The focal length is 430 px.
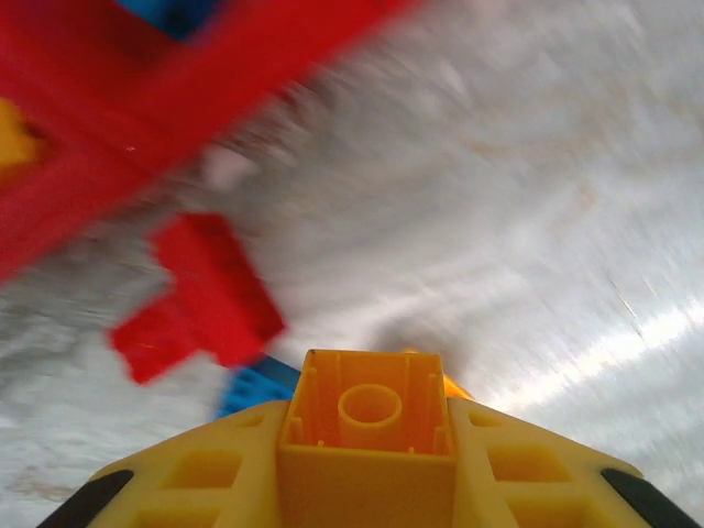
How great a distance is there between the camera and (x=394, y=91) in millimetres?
176

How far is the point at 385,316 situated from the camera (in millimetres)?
189

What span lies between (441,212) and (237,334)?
0.316 ft

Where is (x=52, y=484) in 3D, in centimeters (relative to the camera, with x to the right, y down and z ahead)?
(-17.2, 12.4, 24.0)

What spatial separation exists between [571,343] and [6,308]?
11.16 inches

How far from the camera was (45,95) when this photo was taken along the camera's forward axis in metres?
0.136

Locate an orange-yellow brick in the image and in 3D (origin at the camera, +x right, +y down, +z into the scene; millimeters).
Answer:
(370,410), at (3, 30, 88)

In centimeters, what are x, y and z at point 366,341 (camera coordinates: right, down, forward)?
(0.4, 3.4, 19.3)

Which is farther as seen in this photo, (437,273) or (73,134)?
(437,273)

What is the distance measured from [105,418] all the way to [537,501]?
23.9 centimetres

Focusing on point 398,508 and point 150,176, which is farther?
point 150,176

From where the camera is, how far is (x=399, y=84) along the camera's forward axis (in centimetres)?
17.6

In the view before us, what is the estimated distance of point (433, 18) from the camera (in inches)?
6.69

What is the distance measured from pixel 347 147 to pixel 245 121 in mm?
48

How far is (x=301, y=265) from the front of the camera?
0.637 ft

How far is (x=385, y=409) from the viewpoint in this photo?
8.8 centimetres

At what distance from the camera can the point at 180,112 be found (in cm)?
15.5

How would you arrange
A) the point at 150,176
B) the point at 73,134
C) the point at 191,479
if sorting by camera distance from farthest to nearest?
the point at 150,176, the point at 73,134, the point at 191,479
